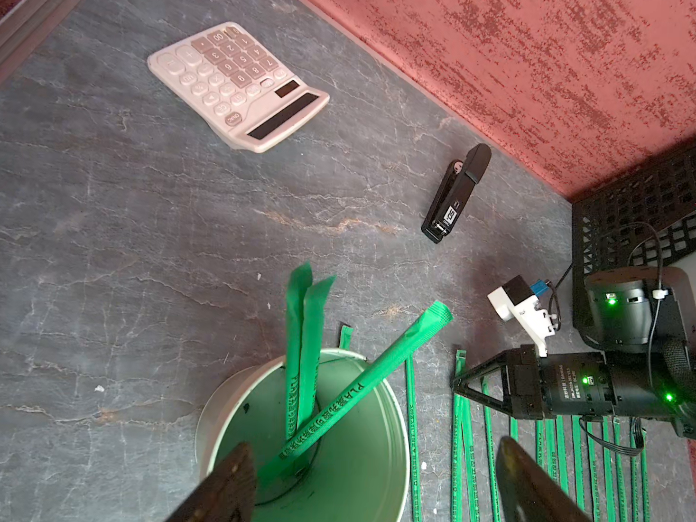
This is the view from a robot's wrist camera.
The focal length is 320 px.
Which vertical direction in the image is the pink calculator from the black stapler? Answer up or down.
up
The pink calculator is the destination. Which way should the black stapler be pushed: left or right?
left
Would going 71 cm forward leave the gripper's fingertips short of the black stapler? Return a boolean.
false
